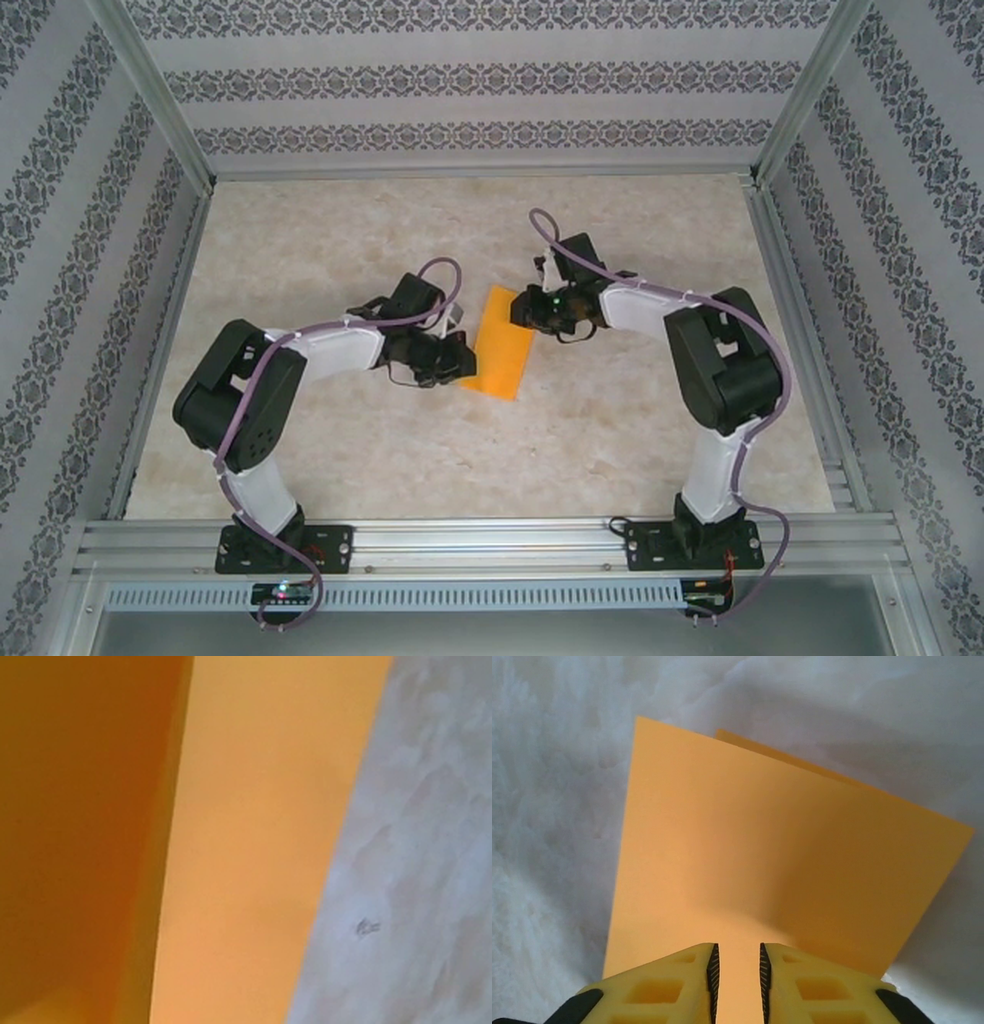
the sheet at (51, 830) camera depth = 9.8 cm.
distance the sheet at (51, 830) to pixel (210, 745) = 3.7 cm.
extra depth of pixel (392, 989) over pixel (262, 682) = 9.4 cm.
